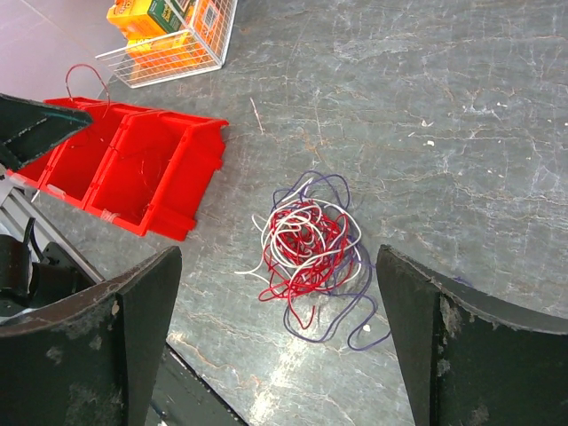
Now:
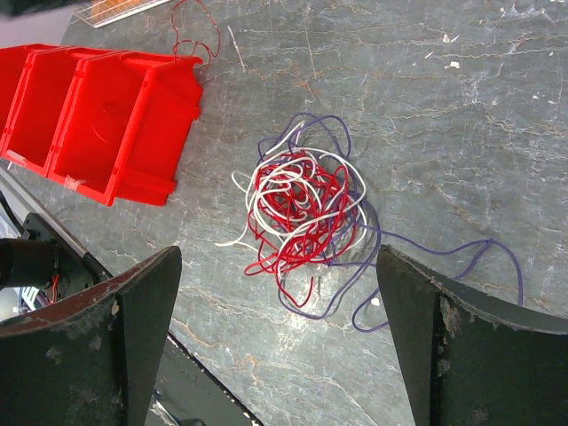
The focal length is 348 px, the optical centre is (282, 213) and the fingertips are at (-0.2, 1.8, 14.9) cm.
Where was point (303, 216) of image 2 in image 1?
[308, 254]
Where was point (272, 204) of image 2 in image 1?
[284, 241]
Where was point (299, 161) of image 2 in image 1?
[308, 209]
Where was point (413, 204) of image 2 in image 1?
[398, 248]
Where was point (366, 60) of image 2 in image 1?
[362, 134]
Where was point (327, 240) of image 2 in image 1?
[329, 273]
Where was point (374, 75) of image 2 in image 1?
[369, 146]
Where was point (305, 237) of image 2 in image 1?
[312, 269]
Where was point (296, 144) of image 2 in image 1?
[305, 195]
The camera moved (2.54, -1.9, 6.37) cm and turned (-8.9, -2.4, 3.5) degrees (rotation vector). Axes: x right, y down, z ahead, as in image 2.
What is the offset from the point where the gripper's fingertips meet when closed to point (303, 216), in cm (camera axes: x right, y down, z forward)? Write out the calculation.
Same point in image 1: (308, 254)
Lens distortion: small
Corrected for the turn = (308, 254) rotated by (8.9, 2.4, -3.5) degrees = (323, 198)
Disparity in x = 323 - 303 = 20 px
Pixels from centre = 323 - 282 = 41 px
Depth = (focal length * move right - pixels from centre * move ahead) / disparity = (348 * 2.54 - 41 * 6.37) / 20 = (883.92 - 261.17) / 20 = 622.75 / 20 = 31.1 cm
Right of the camera = (x - centre x) * depth / focal length = (303 - 282) * 31.1 / 348 = 1.9 cm
Down from the camera = (y - centre y) * depth / focal length = (216 - 213) * 31.1 / 348 = 0.3 cm
From the fingertips = (right, down, depth) - fingertips = (1.9, 0.3, 31.1) - (-0.2, 1.8, 14.9) = (2.1, -1.5, 16.2) cm
Is that point where the fingertips would close? no
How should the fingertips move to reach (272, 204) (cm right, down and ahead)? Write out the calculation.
Same point in image 1: (284, 241)
Lens distortion: small
Corrected for the turn = (284, 241) rotated by (8.9, 2.4, -3.5) degrees = (299, 186)
Disparity in x = 299 - 272 = 27 px
Pixels from centre = 299 - 282 = 17 px
Depth = (focal length * move right - pixels from centre * move ahead) / disparity = (348 * 2.54 - 17 * 6.37) / 27 = (883.92 - 108.29) / 27 = 775.63 / 27 = 28.7 cm
Right of the camera = (x - centre x) * depth / focal length = (272 - 282) * 28.7 / 348 = -0.8 cm
Down from the camera = (y - centre y) * depth / focal length = (204 - 213) * 28.7 / 348 = -0.7 cm
From the fingertips = (right, down, depth) - fingertips = (-0.8, -0.7, 28.7) - (-0.2, 1.8, 14.9) = (-0.6, -2.5, 13.8) cm
Is that point where the fingertips would close? no
